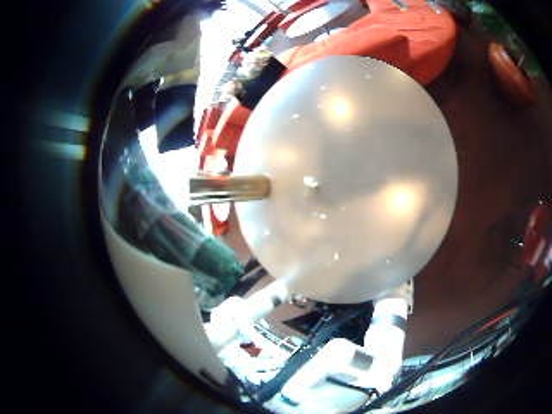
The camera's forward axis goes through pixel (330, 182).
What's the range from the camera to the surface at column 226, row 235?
Depth: 233.6 centimeters.

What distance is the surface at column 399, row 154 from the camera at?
About 26.6 centimeters from the camera.

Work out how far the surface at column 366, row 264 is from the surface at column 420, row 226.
Estimated: 16.3 centimeters.

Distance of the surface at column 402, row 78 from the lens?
25.0 centimeters from the camera.

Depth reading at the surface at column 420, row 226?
It's about 24.2 centimeters away.

